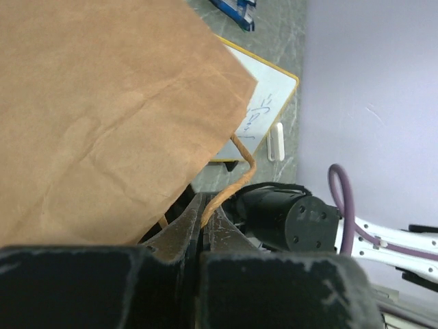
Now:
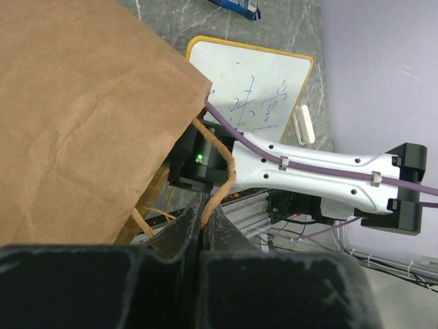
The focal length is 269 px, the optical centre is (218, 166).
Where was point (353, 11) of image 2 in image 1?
[333, 46]
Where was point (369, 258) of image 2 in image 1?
hidden
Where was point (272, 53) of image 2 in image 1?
[266, 65]
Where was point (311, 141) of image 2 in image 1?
[281, 159]
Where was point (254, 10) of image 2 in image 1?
[249, 21]
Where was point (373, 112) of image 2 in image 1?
[337, 142]
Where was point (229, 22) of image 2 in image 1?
[224, 27]
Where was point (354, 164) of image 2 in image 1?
moved
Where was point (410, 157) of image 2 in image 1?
moved
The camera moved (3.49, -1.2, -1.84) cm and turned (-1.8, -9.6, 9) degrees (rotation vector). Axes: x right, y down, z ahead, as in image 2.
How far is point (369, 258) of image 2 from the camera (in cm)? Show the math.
Match in image 1: hidden, so can't triangulate
Depth by eye ≈ 83.3 cm
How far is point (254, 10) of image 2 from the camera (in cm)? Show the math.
Match in image 1: (249, 21)
Lens distortion: small
Without the rotation = (249, 21) rotated by (1.8, 9.6, -9) degrees = (272, -1)
Shift in x = 272 - 254 = 18 px
Pixels from centre = 272 - 218 = 54 px
Depth = (focal length × move right - pixels from centre × move ahead) / shift = (269 × 3.49 - 54 × (-1.84)) / 18 = (938.81 - (-99.36)) / 18 = 1038.17 / 18 = 57.7 cm
